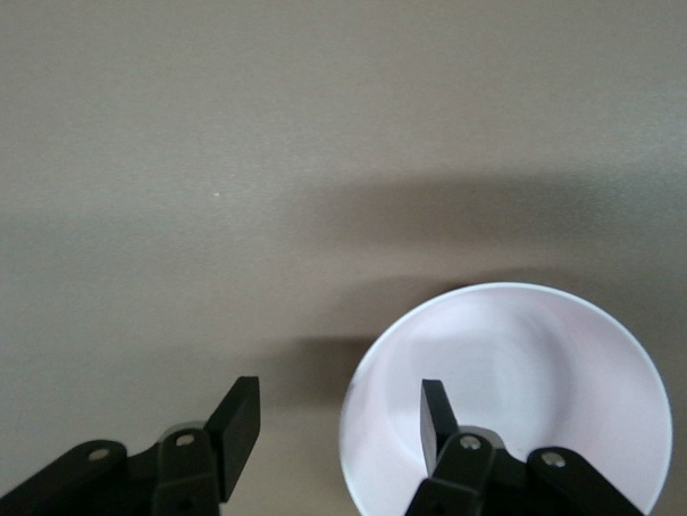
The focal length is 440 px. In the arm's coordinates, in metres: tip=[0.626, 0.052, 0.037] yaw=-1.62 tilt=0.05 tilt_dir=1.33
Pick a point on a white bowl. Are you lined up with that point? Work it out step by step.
White bowl: pixel (536, 367)
Where the gripper would land: (339, 416)
Error right in the image ≈ 0.084 m
Error up in the image ≈ 0.006 m
Image right, in the arm's axes = (cos(yaw), sin(yaw)) = (cos(-1.62), sin(-1.62)) = (-0.049, -0.999)
Image up, in the arm's axes = (-sin(yaw), cos(yaw)) = (0.999, -0.049)
Move = error right * image right + error up * image up = 0.084 * (-0.049, -0.999) + 0.006 * (0.999, -0.049) = (0.002, -0.084) m
Goal = tip + move = (0.626, 0.052) + (0.002, -0.084) = (0.628, -0.032) m
Distance to move = sqrt(0.002^2 + (-0.084)^2) = 0.084 m
Lined up (within 0.02 m)? 0.084 >= 0.02, so no
